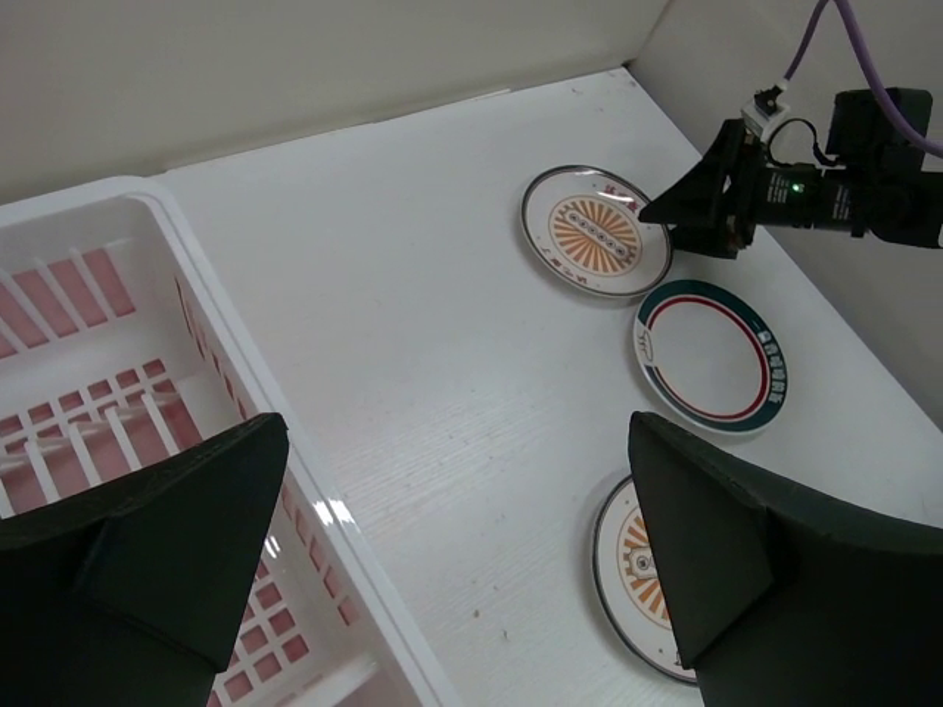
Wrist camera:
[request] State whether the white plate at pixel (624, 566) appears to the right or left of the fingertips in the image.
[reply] right
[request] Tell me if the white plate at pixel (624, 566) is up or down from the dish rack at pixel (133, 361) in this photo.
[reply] down
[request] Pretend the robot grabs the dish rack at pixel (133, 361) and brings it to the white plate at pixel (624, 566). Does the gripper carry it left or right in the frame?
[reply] right
